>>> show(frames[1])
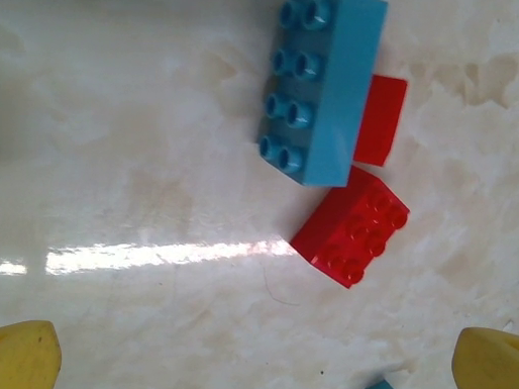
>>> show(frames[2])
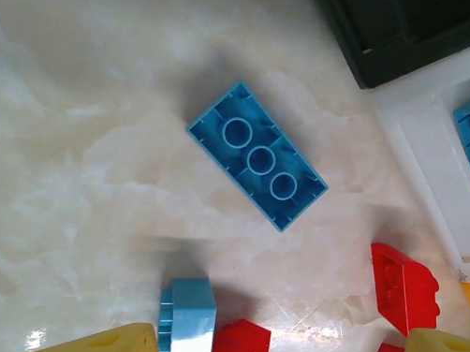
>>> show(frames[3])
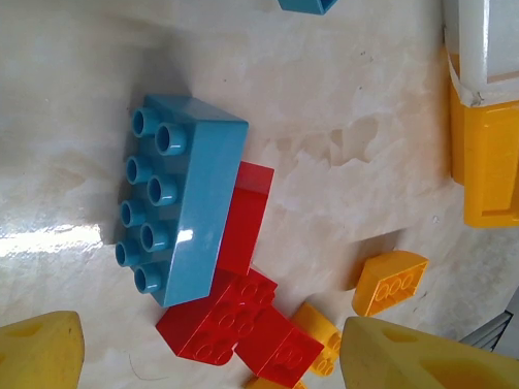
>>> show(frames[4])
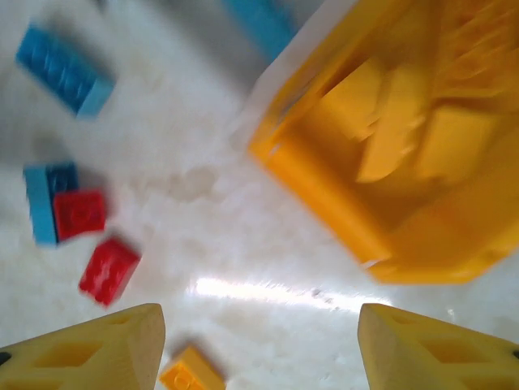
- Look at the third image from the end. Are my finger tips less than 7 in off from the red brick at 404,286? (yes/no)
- Yes.
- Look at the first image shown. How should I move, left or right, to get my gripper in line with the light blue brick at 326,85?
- Confirmed: right.
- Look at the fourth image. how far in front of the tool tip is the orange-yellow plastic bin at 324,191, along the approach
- About 3.8 in, forward only.
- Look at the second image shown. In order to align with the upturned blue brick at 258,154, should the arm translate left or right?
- Left.
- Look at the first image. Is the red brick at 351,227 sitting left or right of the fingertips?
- That's right.
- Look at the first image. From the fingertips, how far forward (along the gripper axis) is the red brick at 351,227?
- About 3.2 in, forward only.
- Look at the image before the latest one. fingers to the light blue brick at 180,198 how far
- Approximately 1.6 in.
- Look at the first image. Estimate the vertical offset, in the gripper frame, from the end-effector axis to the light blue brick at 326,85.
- 1.9 in up.
